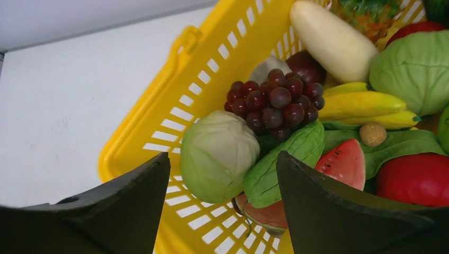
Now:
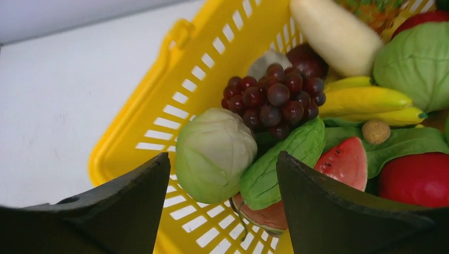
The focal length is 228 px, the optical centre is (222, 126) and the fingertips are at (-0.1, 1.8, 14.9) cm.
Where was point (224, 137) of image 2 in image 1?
[228, 138]
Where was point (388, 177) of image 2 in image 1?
[386, 177]
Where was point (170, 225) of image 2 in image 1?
[177, 222]
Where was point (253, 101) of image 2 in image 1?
[256, 104]
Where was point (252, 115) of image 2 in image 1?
[255, 117]
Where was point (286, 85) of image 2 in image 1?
[287, 89]
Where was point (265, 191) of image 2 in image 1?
[267, 189]
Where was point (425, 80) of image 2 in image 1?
[418, 85]
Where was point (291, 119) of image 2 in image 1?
[292, 121]
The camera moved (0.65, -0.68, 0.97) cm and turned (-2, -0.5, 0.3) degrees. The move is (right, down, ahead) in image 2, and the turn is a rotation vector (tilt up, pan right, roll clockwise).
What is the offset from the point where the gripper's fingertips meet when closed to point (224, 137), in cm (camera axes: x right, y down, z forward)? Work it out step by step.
Same point in image 1: (228, 138)
Lens distortion: small
With the camera's turn undone = (228, 138) rotated by (2, 0.5, -0.3) degrees = (230, 130)
Shift in y = 130 - 137 = -7 px, too small to triangulate
Estimated depth: about 20.8 cm
Right of the camera = (x - centre x) * depth / focal length = (224 - 222) * 20.8 / 228 = 0.2 cm
Down from the camera = (y - centre y) * depth / focal length = (137 - 126) * 20.8 / 228 = 1.0 cm
Offset = (right, down, depth) - fingertips = (0.2, 1.0, 20.8) - (-0.1, 1.8, 14.9) = (0.3, -0.8, 5.9) cm
If I closed now, would that point be between the fingertips? no
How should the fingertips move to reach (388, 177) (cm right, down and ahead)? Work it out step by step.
Same point in image 1: (386, 177)
Lens distortion: small, but the shift is too small to rely on once the turn is undone
Estimated depth: about 21.7 cm
Right of the camera: about 16.2 cm
Down from the camera: about 4.9 cm
Offset = (right, down, depth) - fingertips = (16.2, 4.9, 21.7) - (-0.1, 1.8, 14.9) = (16.3, 3.1, 6.8) cm
If I closed now, would that point be between the fingertips? no
